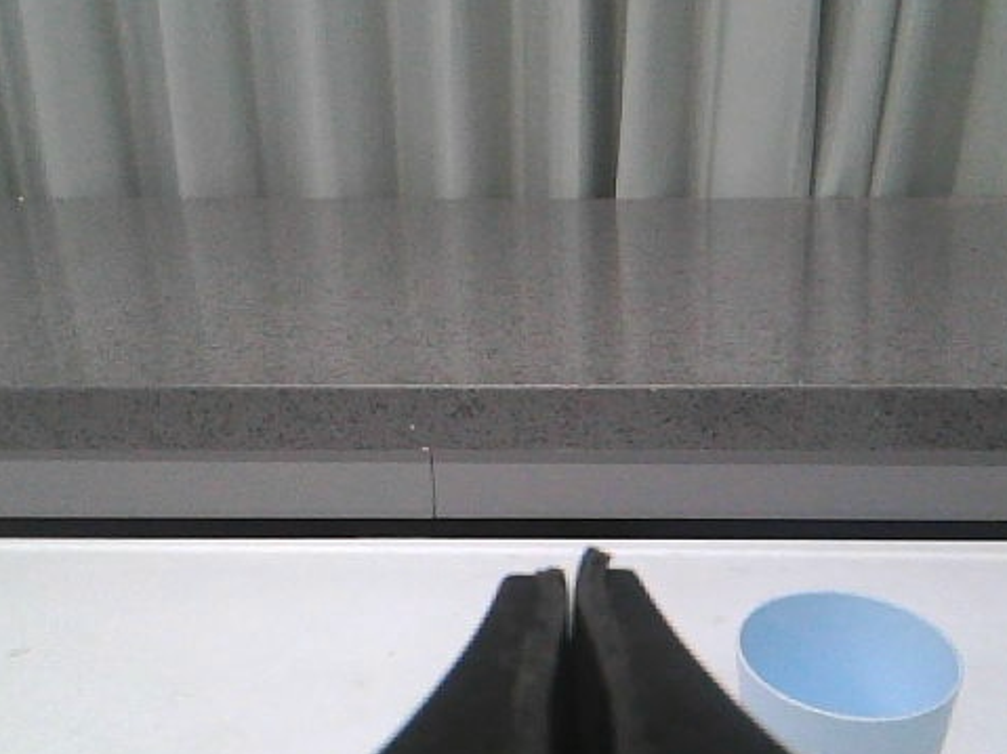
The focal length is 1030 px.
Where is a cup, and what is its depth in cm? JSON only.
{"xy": [848, 677], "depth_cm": 39.2}
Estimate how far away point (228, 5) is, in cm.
108.8
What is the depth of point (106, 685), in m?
0.466
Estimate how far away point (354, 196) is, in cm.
115.9
